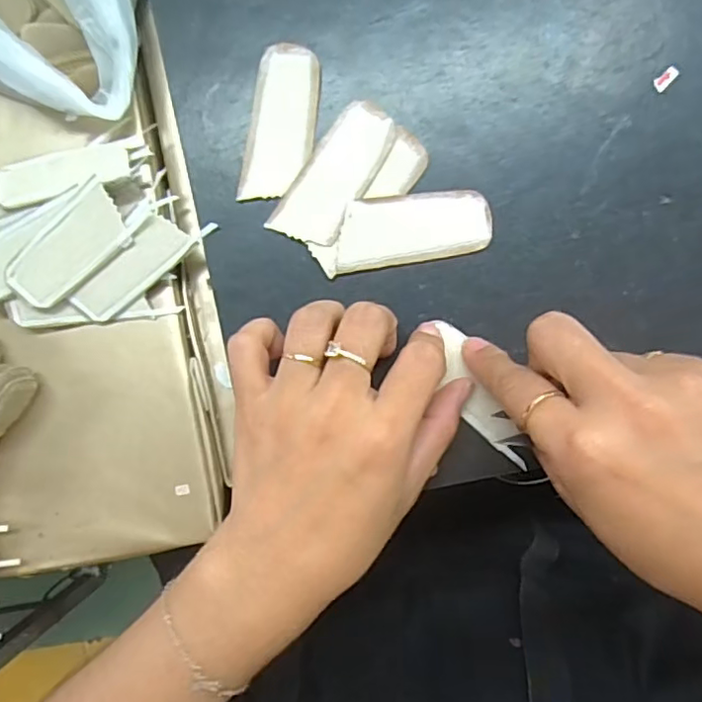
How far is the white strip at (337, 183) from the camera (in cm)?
27.9
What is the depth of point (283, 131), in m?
0.277
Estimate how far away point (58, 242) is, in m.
0.288
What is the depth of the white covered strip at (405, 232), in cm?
27.6
